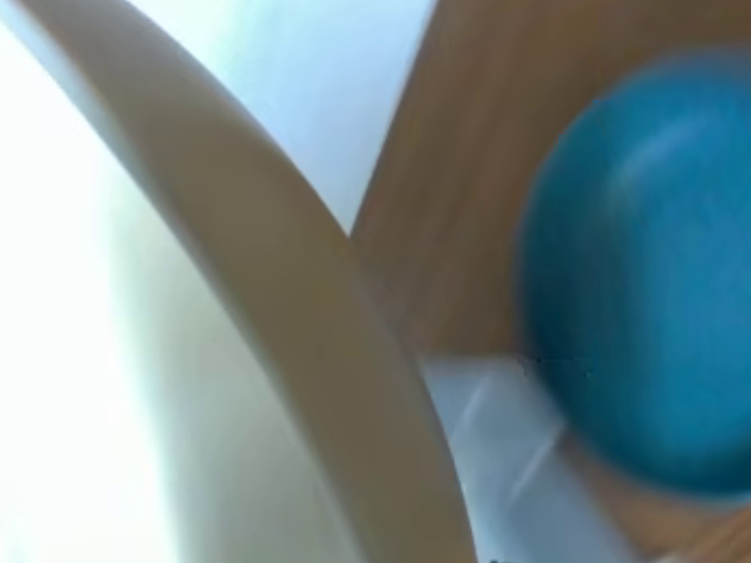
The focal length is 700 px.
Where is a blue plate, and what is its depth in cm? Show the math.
Pixel: (726, 252)
Opposite edges: (721, 53), (721, 499)
Size in pixels = 499 − 53 = 446 px
Physical size ≈ 22.4 cm
Depth = focal length × physical size / size in pixels = 700 × 22.4 / 446 = 35.2 cm
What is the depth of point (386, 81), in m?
0.545
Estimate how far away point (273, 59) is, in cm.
48.8
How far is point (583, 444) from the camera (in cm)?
44.0
